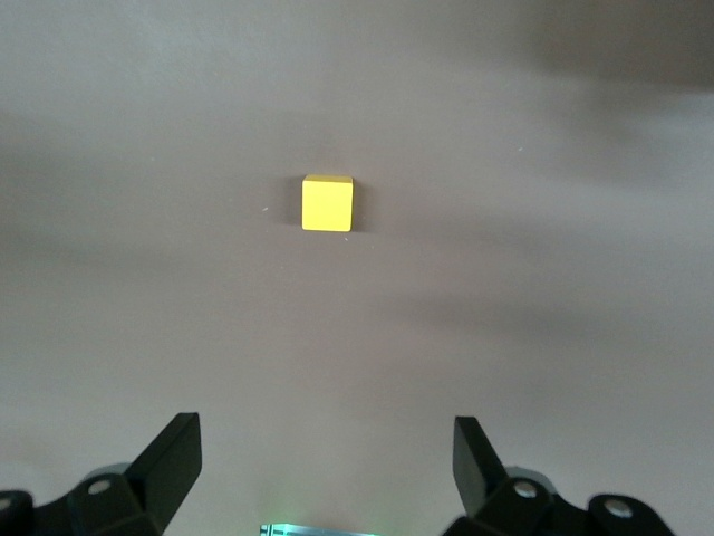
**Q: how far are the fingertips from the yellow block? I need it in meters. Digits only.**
0.296

